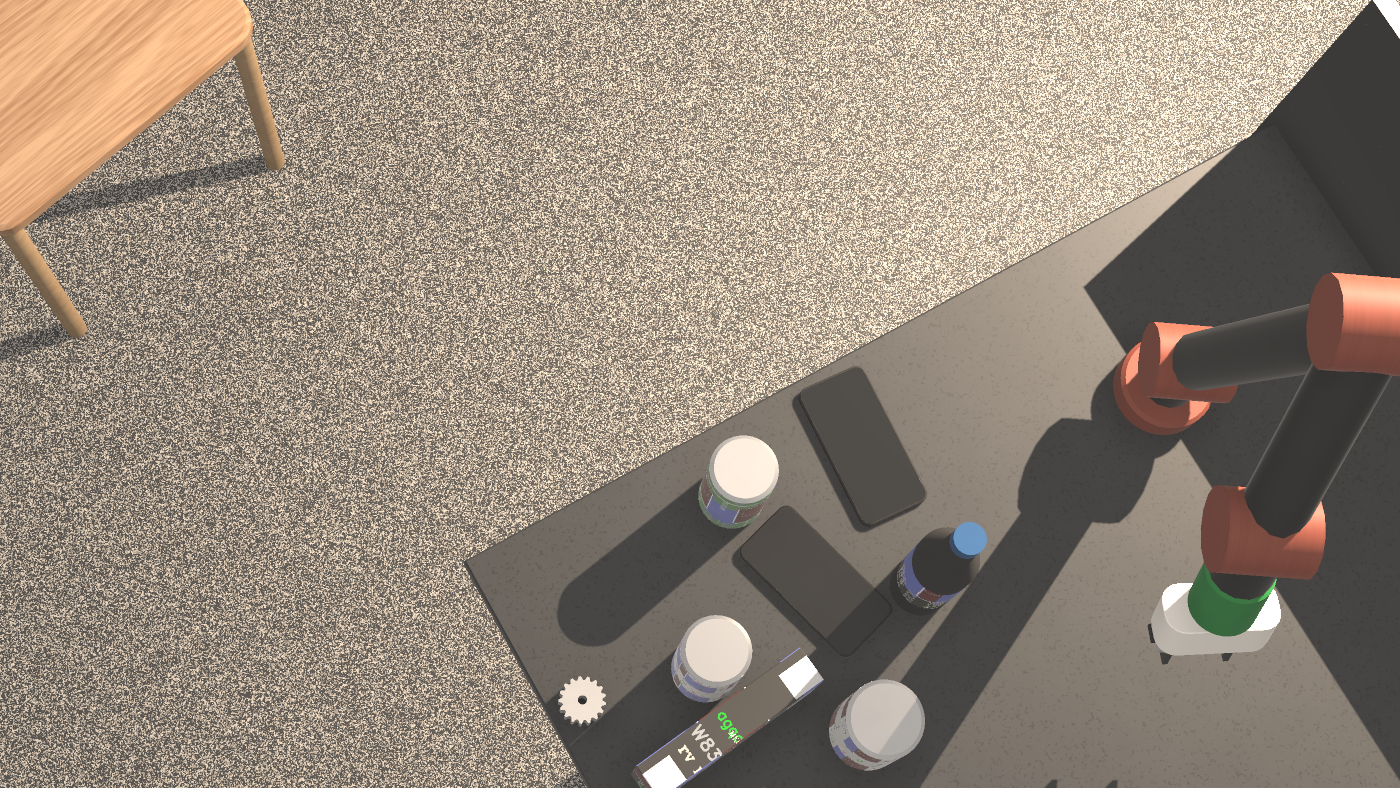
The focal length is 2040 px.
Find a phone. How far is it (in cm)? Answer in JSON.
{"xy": [862, 446], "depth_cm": 205.7}
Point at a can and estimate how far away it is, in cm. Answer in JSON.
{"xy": [738, 481], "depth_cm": 191.8}
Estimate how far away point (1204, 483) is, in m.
2.089
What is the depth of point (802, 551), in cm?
202.2
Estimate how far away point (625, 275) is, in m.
3.059
